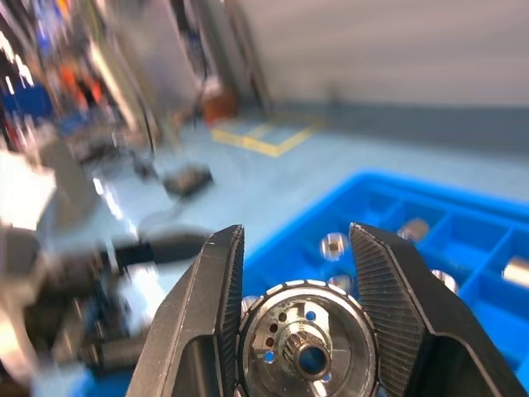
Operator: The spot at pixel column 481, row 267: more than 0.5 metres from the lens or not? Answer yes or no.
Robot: no
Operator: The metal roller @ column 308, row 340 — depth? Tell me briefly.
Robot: Estimated at 0.078 metres.
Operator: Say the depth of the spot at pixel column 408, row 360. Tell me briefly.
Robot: It's 0.063 metres away.
